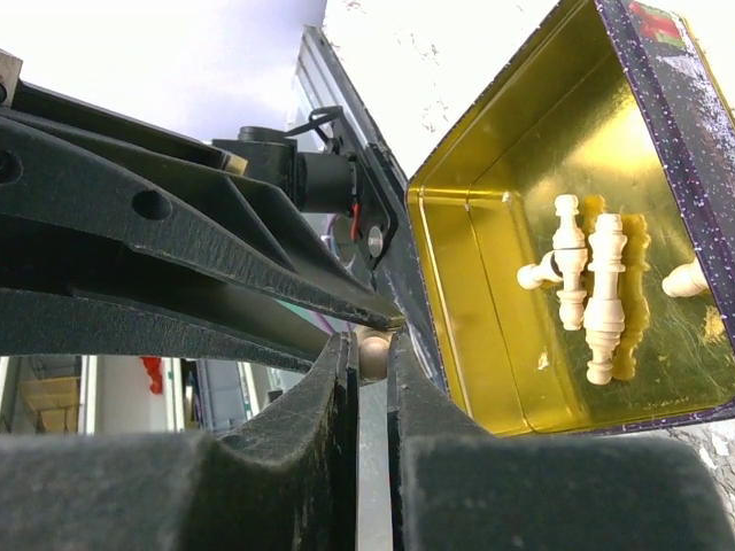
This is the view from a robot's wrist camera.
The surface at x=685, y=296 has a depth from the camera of 204 millimeters.
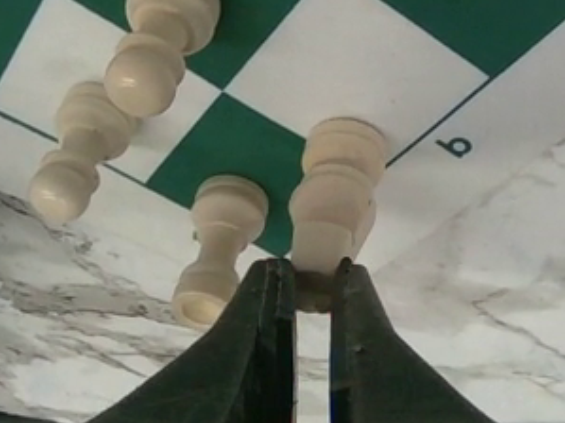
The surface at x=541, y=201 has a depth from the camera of 172 millimeters.
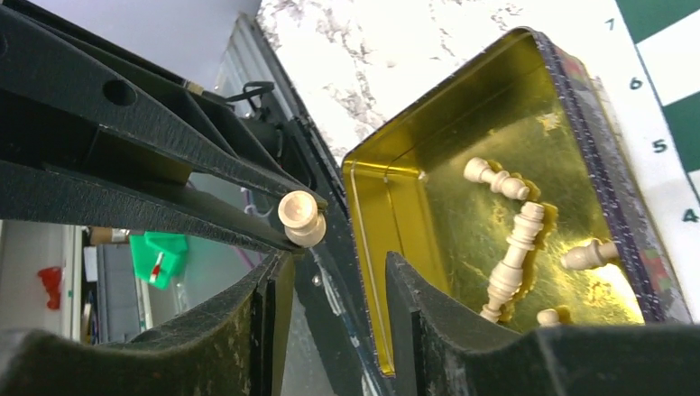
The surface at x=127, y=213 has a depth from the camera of 137 millimeters.
